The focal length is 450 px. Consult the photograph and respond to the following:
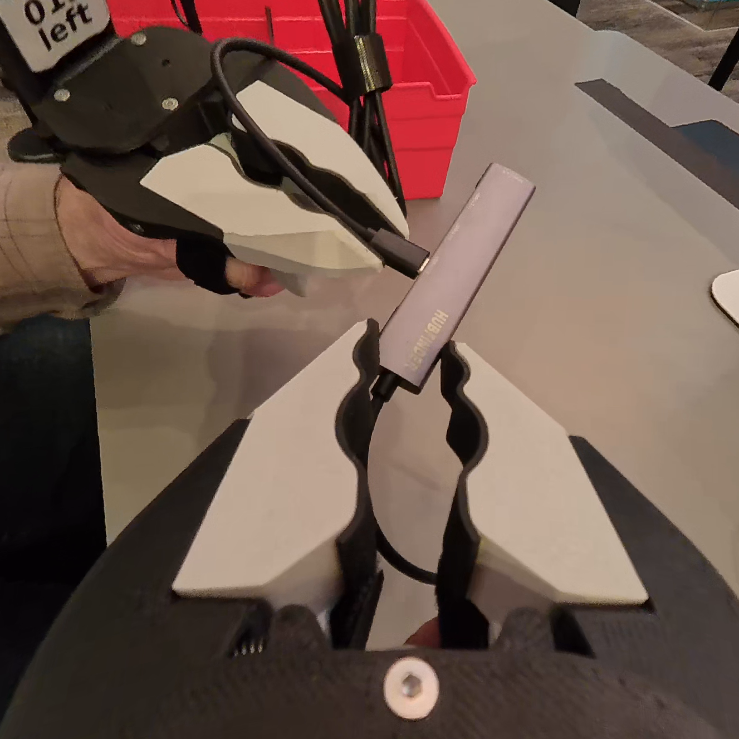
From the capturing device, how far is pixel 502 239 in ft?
0.541

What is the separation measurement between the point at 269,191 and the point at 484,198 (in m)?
0.080

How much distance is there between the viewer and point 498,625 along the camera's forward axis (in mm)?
71

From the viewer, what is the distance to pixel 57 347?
36.8cm

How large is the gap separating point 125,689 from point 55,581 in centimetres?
37.2

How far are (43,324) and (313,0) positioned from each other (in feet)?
1.261

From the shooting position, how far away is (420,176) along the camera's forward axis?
39.6 centimetres

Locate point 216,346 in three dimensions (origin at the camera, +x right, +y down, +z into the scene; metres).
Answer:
(-0.103, -0.016, 0.323)

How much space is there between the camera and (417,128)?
0.355 m

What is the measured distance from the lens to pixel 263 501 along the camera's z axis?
7.8 cm

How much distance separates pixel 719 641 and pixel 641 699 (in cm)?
1.7

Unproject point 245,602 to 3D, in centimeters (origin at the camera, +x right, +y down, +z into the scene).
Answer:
(-1.7, 3.2, 6.3)

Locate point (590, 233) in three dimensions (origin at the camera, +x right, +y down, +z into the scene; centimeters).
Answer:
(20.3, -12.3, 39.3)

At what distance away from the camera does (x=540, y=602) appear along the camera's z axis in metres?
0.060

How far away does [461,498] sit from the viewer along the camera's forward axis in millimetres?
76

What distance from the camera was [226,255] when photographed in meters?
0.190
